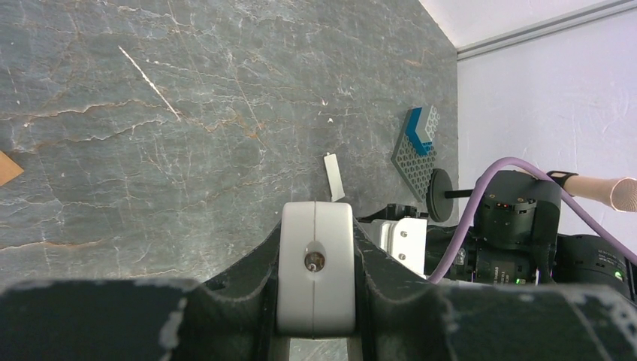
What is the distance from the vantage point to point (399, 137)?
1.914 ft

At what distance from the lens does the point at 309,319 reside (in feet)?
0.27

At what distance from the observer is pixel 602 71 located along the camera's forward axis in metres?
0.70

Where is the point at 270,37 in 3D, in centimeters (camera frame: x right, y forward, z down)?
(-6.0, 36.8, -16.3)

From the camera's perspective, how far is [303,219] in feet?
0.31

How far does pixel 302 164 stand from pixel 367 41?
262 millimetres

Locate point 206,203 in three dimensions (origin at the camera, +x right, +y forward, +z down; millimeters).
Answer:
(-107, 298, 21)

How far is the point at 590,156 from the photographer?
0.69 m

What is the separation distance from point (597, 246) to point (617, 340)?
0.35 metres

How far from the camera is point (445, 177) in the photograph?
27.35 inches

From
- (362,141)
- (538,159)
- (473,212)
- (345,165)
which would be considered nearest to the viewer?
(473,212)

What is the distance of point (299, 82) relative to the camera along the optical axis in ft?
1.31

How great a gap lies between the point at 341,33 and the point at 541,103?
58.0cm

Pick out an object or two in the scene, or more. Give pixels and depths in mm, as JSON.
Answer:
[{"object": "remote", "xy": [315, 271], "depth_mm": 90}]

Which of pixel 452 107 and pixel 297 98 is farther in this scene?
pixel 452 107

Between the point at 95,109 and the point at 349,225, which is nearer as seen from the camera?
the point at 349,225

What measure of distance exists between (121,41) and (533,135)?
2.760ft

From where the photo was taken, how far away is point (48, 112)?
8.49 inches
